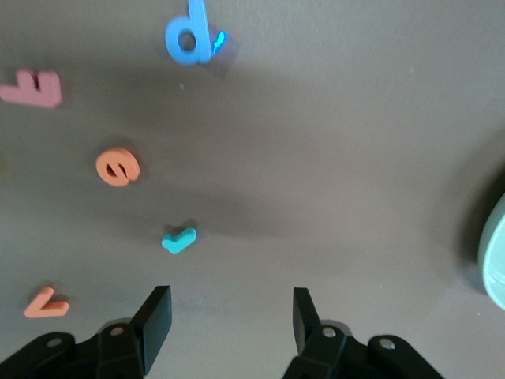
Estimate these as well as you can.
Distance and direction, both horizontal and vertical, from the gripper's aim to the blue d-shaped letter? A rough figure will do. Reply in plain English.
Shift it 22 millimetres left and 151 millimetres up.
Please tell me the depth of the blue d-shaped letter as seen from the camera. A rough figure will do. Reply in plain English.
About 170 millimetres from the camera.
